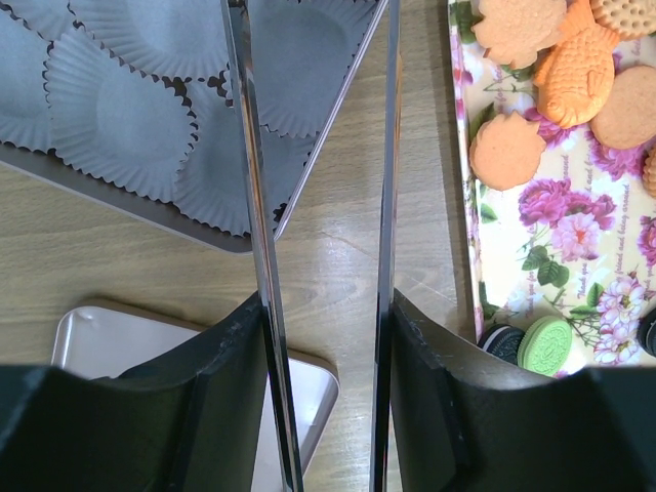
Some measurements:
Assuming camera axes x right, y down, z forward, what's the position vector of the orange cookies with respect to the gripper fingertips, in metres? (0.097, -0.070, 0.066)
